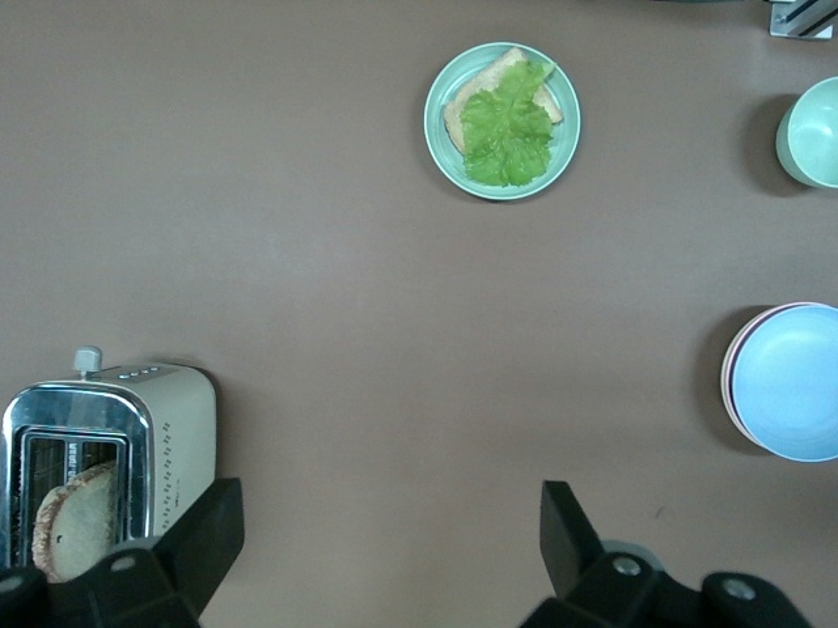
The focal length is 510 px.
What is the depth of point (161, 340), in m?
0.674
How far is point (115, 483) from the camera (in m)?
0.517
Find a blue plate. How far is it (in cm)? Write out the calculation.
Position in the image: (461, 71)
Edge pixels: (502, 42), (502, 199)
Span in the image = 199 - 42 = 157 px
True span: about 20.0 cm
Depth = focal length * true span / span in the image = 510 * 20.0 / 157 = 65.0 cm
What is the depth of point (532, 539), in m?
0.686
